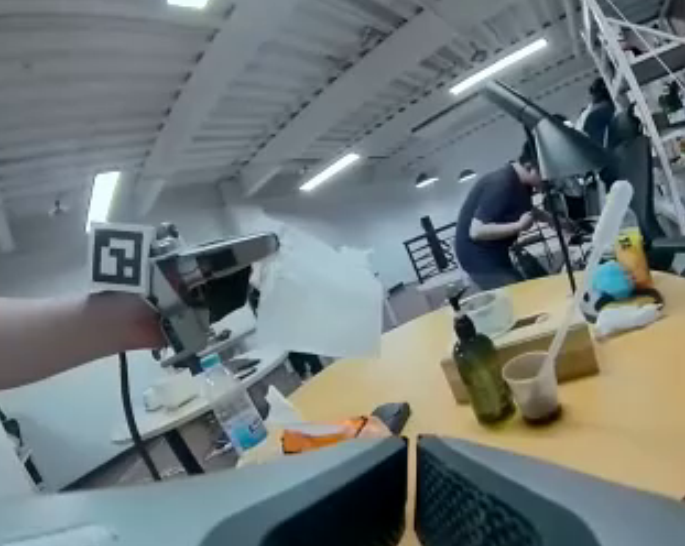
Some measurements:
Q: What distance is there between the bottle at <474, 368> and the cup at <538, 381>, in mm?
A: 87 millimeters
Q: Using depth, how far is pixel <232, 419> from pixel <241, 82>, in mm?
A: 3382 millimeters
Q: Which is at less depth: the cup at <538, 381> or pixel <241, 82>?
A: the cup at <538, 381>
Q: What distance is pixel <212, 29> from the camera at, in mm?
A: 2232 millimeters
